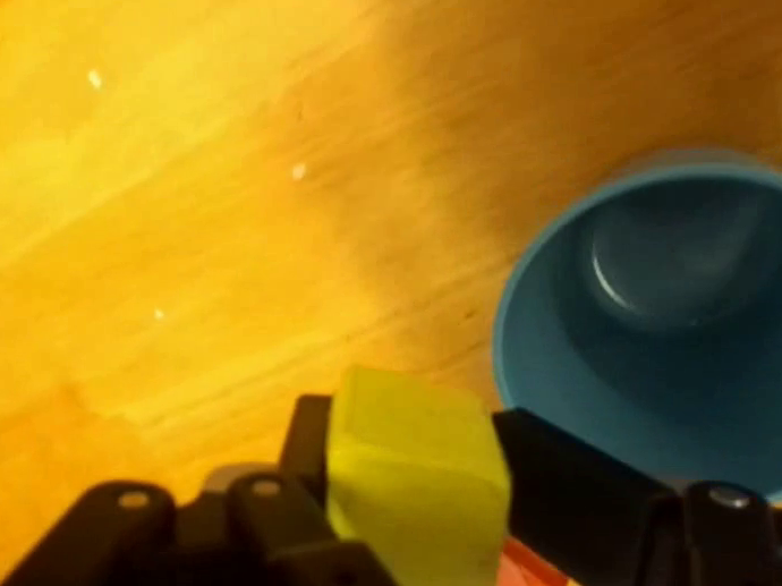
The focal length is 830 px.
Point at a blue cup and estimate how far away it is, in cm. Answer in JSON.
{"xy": [703, 324], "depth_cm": 25.4}
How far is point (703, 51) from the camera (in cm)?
22.3
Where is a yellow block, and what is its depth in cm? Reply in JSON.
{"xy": [416, 460], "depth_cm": 13.0}
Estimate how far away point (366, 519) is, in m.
0.132
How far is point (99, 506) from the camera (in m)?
0.116
